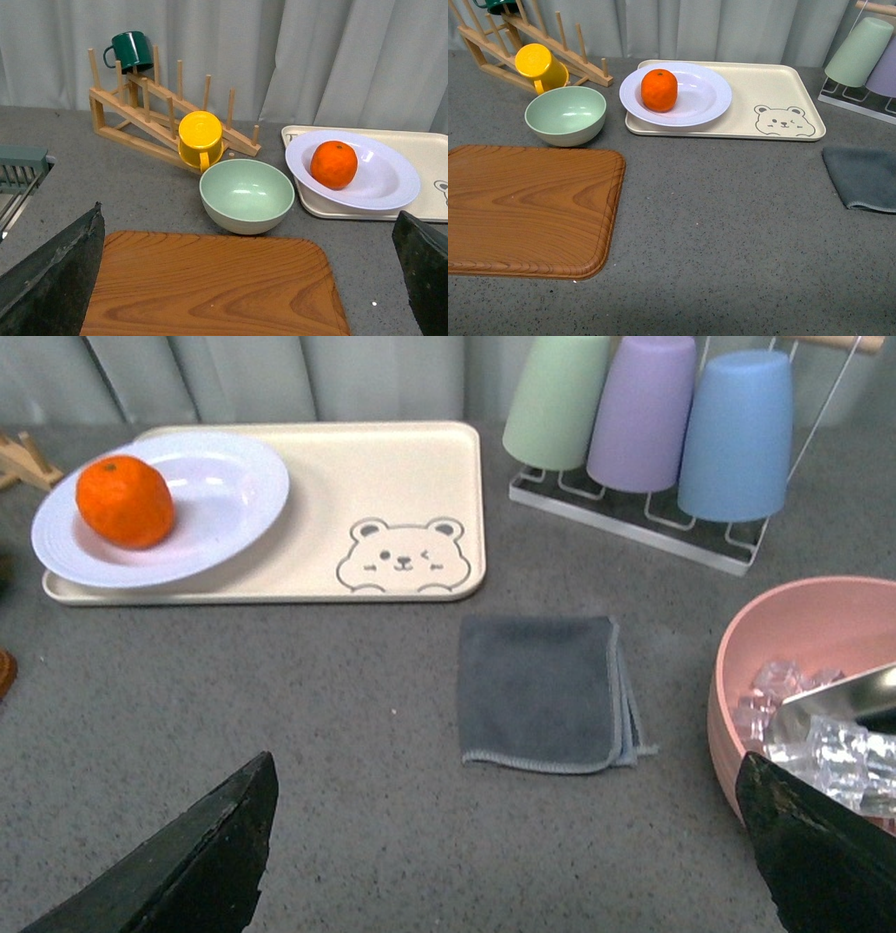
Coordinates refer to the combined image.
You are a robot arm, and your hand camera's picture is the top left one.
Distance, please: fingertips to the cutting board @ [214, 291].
13.3 inches
